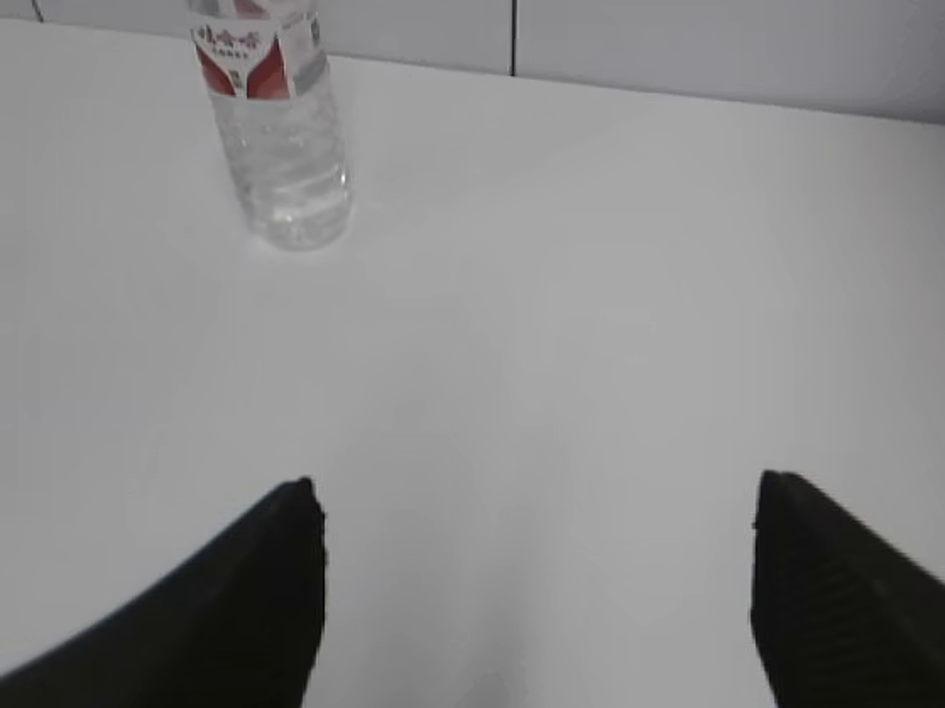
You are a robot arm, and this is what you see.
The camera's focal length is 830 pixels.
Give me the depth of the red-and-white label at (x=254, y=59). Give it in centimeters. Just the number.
43.7
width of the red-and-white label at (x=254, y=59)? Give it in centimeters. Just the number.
4.2
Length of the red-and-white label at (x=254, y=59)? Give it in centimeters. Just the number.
6.3
